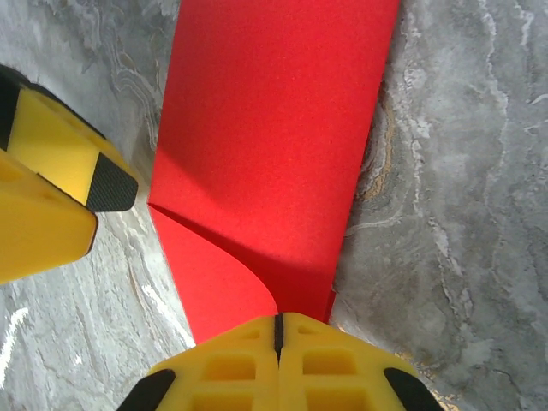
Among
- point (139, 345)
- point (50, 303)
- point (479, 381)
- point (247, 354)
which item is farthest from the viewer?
point (50, 303)

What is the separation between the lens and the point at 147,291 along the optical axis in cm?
16.6

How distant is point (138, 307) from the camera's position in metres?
0.169

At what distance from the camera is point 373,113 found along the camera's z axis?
107mm

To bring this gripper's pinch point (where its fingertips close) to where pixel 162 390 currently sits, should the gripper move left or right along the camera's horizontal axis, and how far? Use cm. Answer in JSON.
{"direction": "left", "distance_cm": 2.1}

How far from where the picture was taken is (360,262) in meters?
0.109

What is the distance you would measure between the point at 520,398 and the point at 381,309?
0.040 metres

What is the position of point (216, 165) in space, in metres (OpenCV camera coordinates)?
(-0.025, -0.017, 0.140)

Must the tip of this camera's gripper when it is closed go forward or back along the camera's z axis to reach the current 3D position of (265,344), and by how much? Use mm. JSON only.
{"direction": "back", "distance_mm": 20}

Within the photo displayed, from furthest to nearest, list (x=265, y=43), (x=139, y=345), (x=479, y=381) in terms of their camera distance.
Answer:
(x=139, y=345)
(x=265, y=43)
(x=479, y=381)

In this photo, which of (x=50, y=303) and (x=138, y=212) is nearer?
(x=138, y=212)

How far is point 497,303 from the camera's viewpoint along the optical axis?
0.294ft

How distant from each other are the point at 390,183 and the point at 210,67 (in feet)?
0.295

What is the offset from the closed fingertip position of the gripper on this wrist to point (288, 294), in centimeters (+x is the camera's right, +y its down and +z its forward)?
(0.4, -0.3, 2.8)

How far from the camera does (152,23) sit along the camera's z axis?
16.3 cm

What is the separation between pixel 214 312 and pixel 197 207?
45mm

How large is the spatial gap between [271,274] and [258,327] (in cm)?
4.3

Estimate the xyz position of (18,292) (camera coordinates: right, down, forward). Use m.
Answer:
(-0.187, 0.063, 0.241)

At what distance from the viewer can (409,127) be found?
101 mm

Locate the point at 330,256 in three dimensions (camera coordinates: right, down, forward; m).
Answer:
(0.018, 0.017, 0.112)

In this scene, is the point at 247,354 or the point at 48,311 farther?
the point at 48,311

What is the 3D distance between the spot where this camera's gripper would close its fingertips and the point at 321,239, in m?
0.035

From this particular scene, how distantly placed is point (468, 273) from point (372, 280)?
0.028m

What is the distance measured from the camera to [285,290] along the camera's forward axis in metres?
0.122

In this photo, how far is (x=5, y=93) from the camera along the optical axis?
0.447ft

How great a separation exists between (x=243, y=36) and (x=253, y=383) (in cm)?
12.3

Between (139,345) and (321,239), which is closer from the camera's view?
(321,239)
